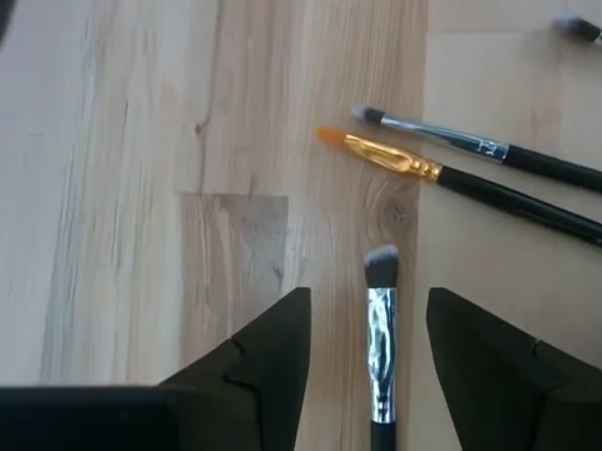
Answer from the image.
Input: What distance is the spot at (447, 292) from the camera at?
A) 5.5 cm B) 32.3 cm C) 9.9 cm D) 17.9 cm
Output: C
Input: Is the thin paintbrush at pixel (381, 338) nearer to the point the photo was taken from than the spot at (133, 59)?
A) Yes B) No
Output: A
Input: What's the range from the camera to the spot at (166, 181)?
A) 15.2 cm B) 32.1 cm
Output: A
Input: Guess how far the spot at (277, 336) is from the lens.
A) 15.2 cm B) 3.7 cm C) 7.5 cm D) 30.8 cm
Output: C
